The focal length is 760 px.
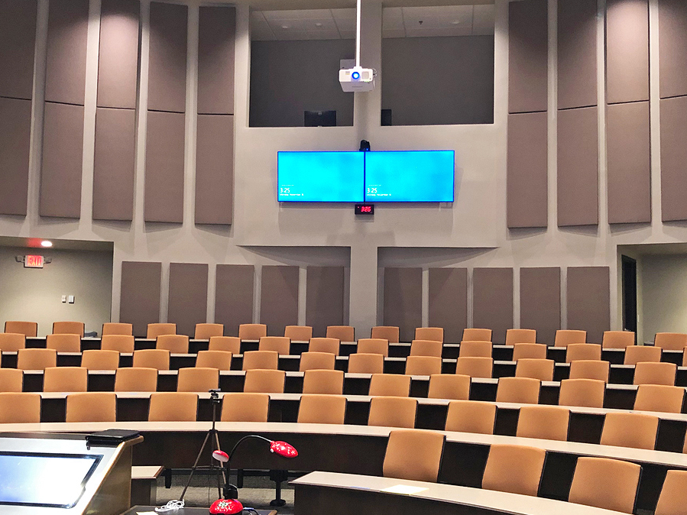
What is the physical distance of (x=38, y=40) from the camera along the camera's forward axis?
12.7m

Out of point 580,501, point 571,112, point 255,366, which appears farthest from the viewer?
point 571,112

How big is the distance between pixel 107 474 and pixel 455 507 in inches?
83.2

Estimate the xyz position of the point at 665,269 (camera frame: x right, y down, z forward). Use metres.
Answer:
(5.60, 0.21, 13.14)

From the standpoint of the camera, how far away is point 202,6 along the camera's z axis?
1343 cm

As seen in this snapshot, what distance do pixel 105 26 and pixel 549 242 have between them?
8270mm

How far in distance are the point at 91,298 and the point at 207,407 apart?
7.92 meters

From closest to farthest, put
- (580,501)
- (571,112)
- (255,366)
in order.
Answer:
1. (580,501)
2. (255,366)
3. (571,112)

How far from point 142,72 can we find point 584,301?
831cm

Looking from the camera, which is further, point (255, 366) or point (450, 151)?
point (450, 151)

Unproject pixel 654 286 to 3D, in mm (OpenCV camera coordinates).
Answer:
(5441, 502, 13245)

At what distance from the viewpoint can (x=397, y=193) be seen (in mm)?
12698

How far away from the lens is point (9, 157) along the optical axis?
40.6 feet

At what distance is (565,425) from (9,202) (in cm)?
991

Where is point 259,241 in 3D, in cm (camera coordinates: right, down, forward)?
(-143, -27, 1302)

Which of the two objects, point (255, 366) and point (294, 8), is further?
point (294, 8)

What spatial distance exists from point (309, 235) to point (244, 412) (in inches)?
266

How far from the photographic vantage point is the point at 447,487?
4.62m

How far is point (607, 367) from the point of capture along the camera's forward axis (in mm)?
8423

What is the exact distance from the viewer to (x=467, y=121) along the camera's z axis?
14.1m

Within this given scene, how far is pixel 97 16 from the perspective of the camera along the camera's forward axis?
1301 centimetres

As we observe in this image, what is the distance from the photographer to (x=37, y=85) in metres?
12.7
